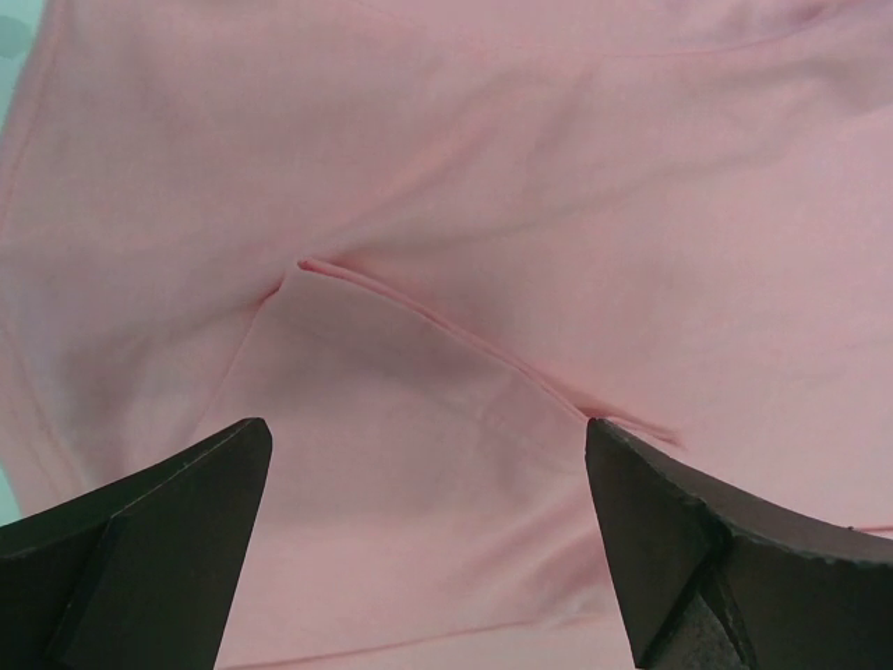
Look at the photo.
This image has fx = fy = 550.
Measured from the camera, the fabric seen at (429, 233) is 17.4 cm away.
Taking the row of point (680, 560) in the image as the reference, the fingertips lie above it.
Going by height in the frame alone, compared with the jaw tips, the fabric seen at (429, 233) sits higher.
